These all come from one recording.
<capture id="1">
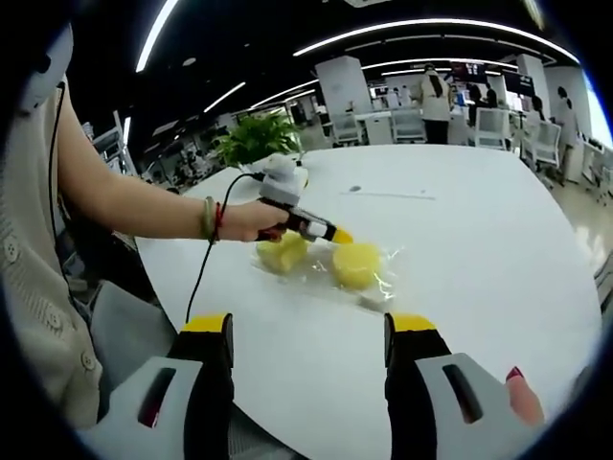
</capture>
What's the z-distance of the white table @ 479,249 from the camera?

Roughly 10.5 inches.

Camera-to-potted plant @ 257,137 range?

Roughly 29.6 inches.

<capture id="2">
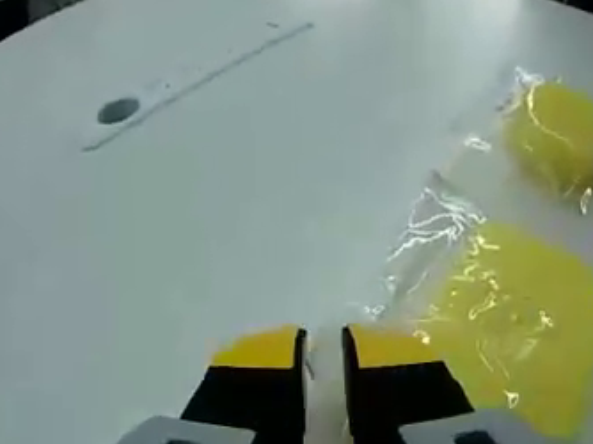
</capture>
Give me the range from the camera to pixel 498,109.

Roughly 10.4 inches.

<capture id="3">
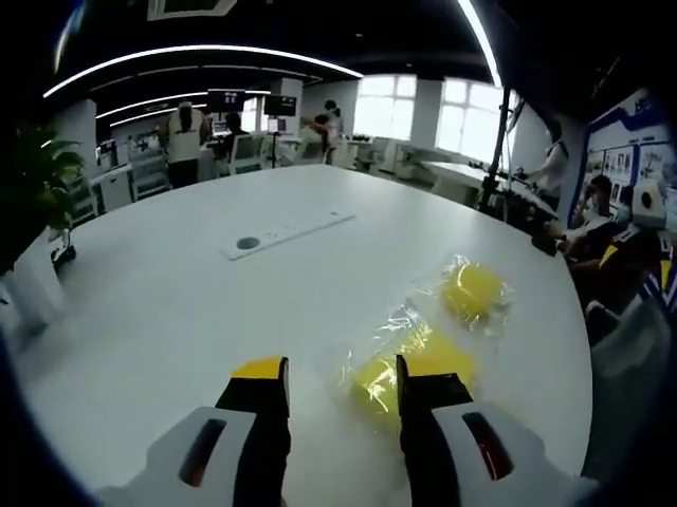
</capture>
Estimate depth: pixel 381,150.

Roughly 174.2 inches.

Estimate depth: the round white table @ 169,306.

Roughly 8.4 inches.

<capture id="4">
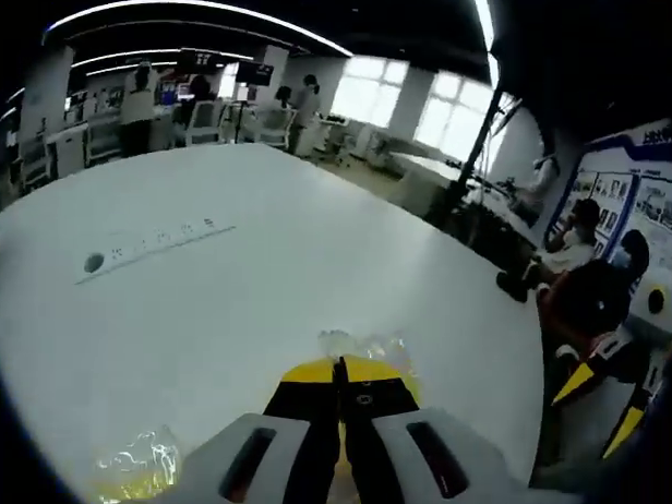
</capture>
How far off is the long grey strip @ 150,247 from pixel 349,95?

Roughly 220.3 inches.

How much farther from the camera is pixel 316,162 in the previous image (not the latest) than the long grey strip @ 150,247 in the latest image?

104.1 inches.

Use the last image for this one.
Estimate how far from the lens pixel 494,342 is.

Roughly 10.9 inches.

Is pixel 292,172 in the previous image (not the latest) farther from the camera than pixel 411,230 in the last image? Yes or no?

Yes.

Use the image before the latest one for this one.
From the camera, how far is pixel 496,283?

Roughly 10.0 inches.

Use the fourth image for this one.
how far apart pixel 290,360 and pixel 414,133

Roughly 191.4 inches.

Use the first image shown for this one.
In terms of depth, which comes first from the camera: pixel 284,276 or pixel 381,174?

Pixel 284,276.

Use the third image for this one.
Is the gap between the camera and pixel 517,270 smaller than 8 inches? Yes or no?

No.

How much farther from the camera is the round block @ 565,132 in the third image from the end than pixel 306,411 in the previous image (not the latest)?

1.5 inches.

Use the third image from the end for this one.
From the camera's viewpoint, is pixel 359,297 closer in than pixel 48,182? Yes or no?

Yes.

